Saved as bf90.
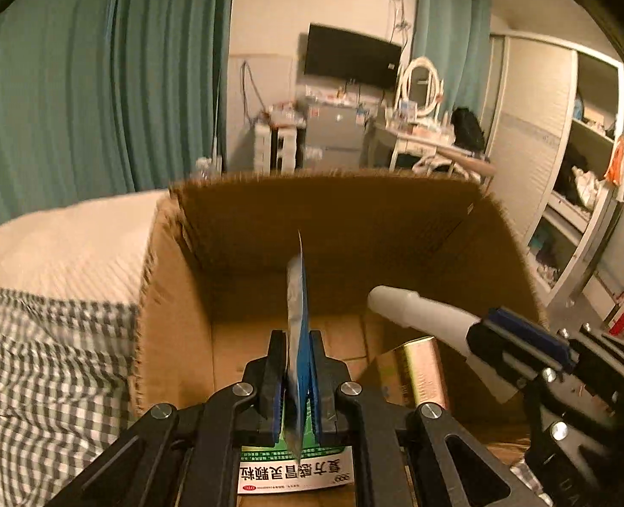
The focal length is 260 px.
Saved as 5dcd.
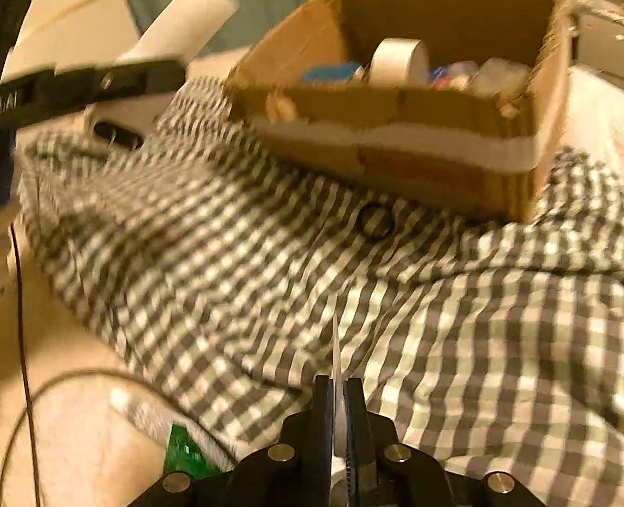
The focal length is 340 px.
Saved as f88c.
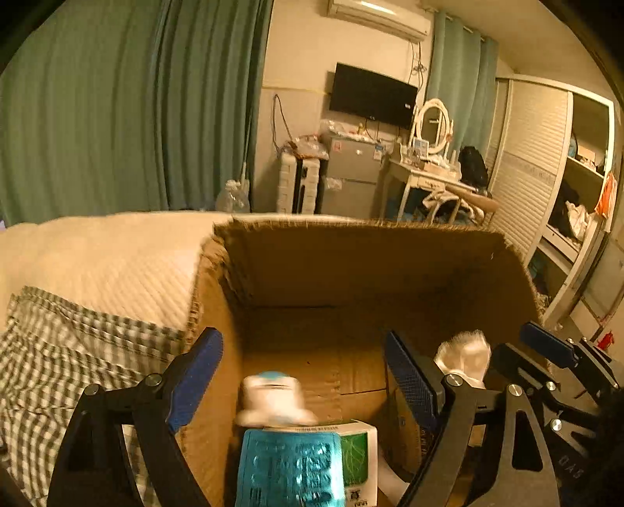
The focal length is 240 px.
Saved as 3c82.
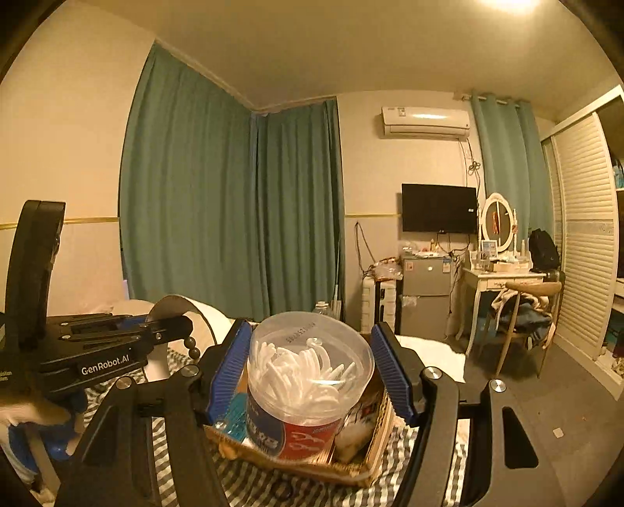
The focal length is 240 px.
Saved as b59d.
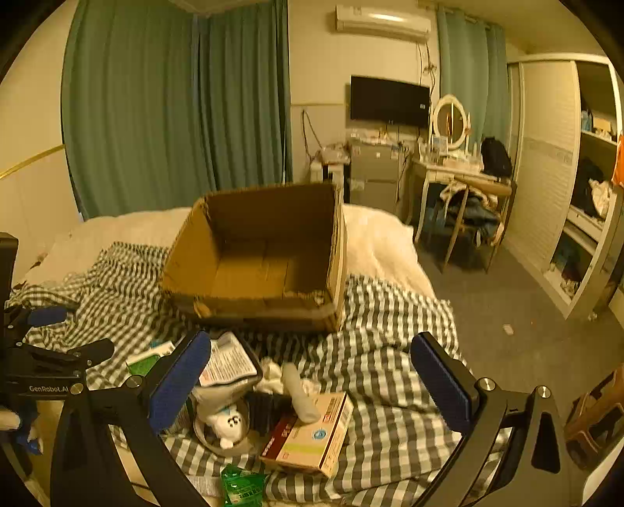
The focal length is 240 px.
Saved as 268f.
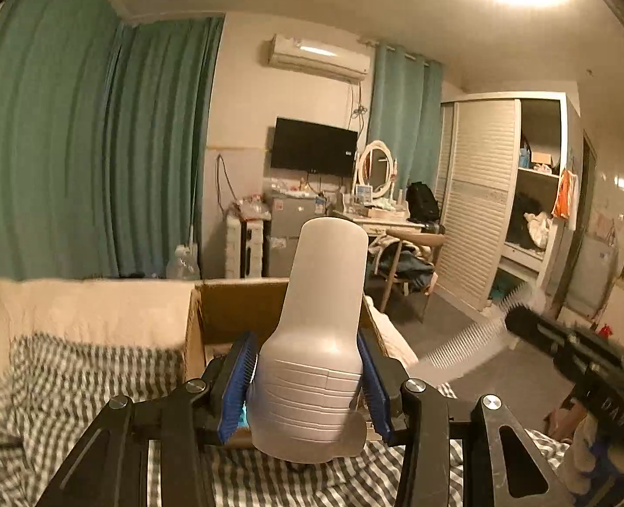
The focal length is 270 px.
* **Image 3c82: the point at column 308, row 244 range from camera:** 230 centimeters
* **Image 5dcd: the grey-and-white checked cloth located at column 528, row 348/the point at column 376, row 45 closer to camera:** the grey-and-white checked cloth located at column 528, row 348
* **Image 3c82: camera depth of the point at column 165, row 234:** 127 centimeters
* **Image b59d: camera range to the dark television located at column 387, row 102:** 163 centimeters
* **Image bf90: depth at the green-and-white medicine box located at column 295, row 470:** 12 centimeters
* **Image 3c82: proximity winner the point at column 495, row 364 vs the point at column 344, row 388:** the point at column 344, row 388
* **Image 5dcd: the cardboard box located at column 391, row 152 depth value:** 24 centimeters
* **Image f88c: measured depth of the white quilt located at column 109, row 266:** 28 centimeters
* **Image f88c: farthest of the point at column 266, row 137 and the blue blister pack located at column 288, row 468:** the point at column 266, row 137
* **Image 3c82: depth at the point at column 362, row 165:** 205 centimeters
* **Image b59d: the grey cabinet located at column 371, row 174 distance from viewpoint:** 171 centimeters
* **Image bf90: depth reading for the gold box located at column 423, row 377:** 18 centimeters
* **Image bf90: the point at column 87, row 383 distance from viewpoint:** 16 centimeters
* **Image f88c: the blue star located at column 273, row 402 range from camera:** 17 centimeters
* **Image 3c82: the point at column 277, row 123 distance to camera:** 226 centimeters
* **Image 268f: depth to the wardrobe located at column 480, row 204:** 191 centimeters
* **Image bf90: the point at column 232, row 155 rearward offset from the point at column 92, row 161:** 65 centimeters
